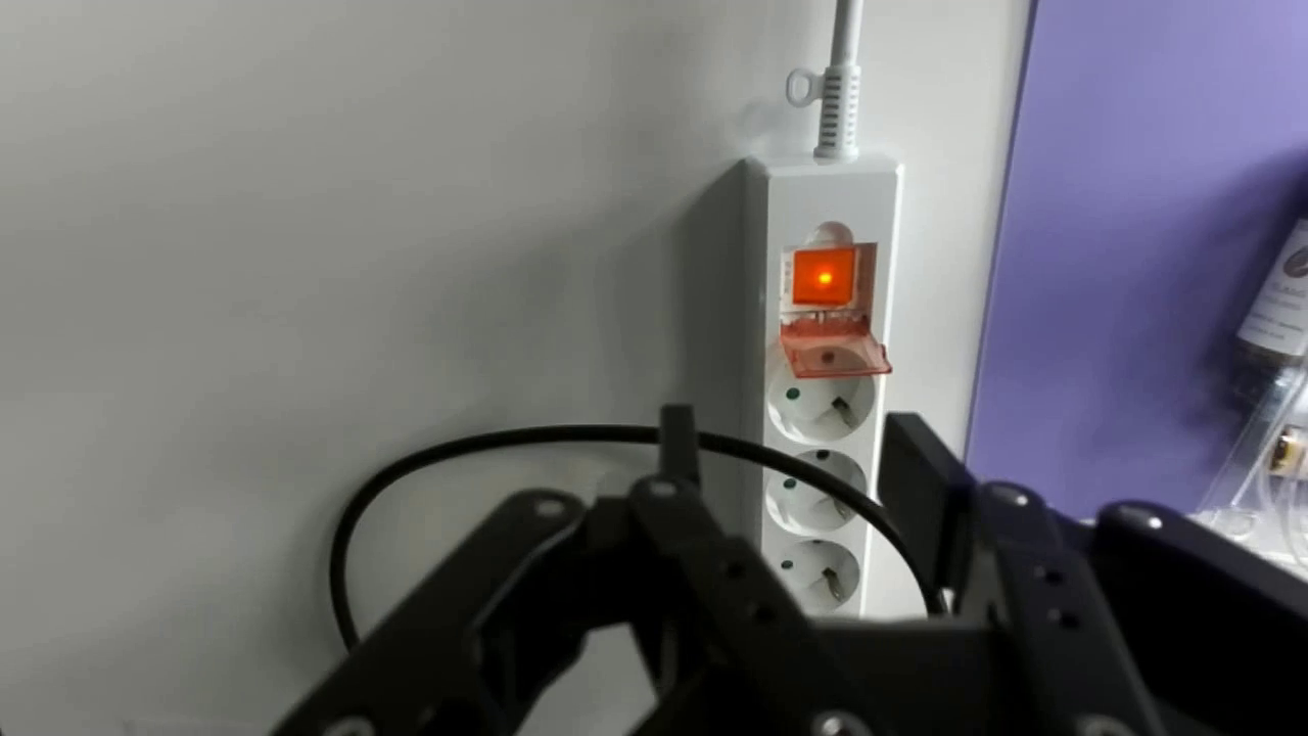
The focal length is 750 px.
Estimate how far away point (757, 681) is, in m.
0.075
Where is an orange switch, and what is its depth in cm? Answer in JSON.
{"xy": [824, 267], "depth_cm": 26.2}
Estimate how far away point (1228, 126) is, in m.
0.284
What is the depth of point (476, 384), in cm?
31.8
